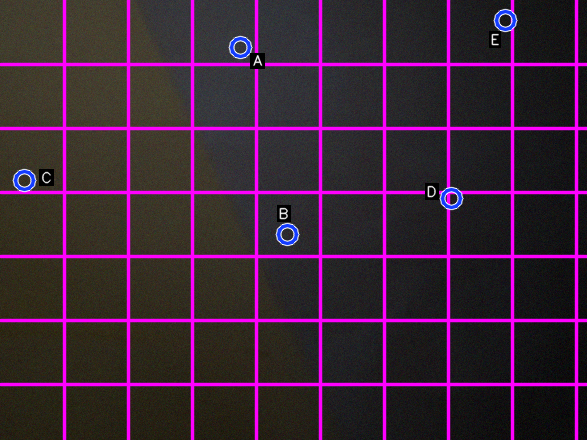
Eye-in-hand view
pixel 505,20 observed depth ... 13 cm
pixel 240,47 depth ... 9 cm
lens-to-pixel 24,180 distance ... 8 cm
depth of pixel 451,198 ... 12 cm
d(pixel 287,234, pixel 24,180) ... 3 cm
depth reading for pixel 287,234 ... 10 cm
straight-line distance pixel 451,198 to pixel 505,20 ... 3 cm
